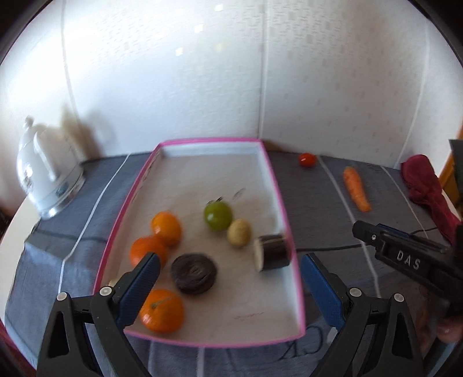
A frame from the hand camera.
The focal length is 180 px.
Sweeping upward from the bottom border of the picture, would the carrot be reached after the orange located at (161, 313)? yes
Suppose the gripper picks items starting from the bottom of the frame and working up. Which of the carrot or the orange located at (161, 313) does it pick first? the orange
After spinning the image a full circle, would the orange located at (161, 313) lie right or left of centre? left
Which side of the orange located at (161, 313), left or right from the camera's view, is nearer to the carrot for a hand to reach in? right
Suppose both were swapped for identical balls at the same spots. Which ball would appear larger, the orange located at (161, 313) or the carrot? the orange
For someone standing across from the camera and looking straight back at it, is the green tomato located at (217, 212) to the right or left of the carrot? right
